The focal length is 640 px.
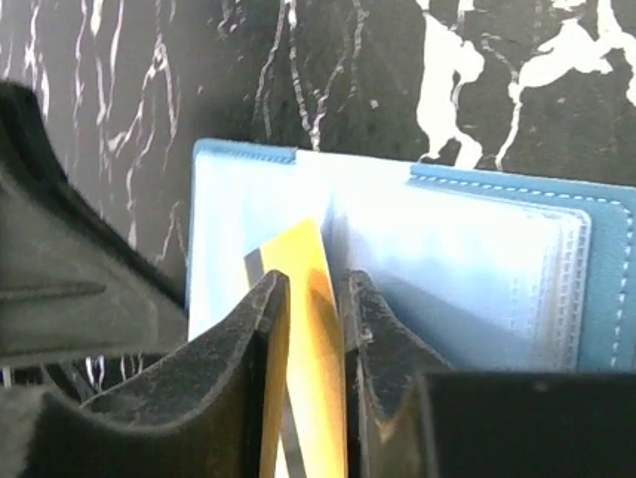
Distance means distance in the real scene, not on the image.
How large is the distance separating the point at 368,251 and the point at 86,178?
218 mm

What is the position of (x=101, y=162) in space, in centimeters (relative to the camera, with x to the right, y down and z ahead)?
(-10.4, -3.7, 31.3)

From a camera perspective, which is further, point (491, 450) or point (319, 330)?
point (319, 330)

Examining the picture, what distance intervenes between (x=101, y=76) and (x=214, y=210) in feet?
0.44

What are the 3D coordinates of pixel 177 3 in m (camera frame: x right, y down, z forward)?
(-0.054, -0.090, 0.243)

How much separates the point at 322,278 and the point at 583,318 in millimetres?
66

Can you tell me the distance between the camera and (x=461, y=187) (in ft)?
0.47

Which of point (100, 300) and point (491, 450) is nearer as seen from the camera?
point (491, 450)

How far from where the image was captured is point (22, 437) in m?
0.04

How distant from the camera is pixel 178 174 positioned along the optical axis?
9.91 inches

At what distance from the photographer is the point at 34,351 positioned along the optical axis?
0.723 ft

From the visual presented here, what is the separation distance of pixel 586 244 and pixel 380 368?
0.06 meters

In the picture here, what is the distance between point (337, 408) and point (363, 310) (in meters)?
0.05

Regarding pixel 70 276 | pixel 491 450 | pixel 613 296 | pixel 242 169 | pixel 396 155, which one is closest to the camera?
pixel 491 450

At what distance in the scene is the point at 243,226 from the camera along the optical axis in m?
0.20

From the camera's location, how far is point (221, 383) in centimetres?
8.3

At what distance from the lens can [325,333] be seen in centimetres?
16.5

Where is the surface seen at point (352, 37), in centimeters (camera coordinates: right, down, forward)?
(0.9, -5.4, 16.9)

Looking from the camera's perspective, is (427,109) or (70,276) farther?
(70,276)

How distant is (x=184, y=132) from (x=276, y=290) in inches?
5.03

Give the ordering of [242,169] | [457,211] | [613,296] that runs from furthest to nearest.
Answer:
[242,169] → [457,211] → [613,296]

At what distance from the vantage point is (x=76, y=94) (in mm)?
333

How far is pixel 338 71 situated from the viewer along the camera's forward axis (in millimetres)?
174
